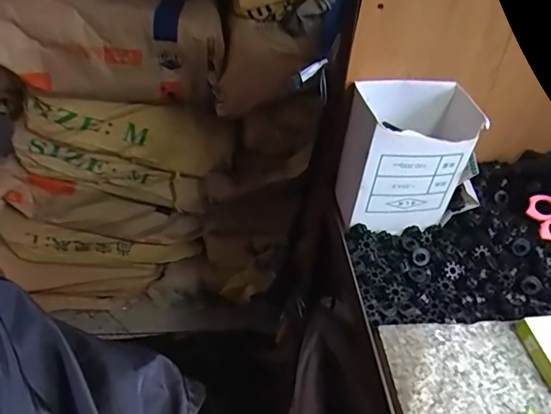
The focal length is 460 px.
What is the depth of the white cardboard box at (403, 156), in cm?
51.8
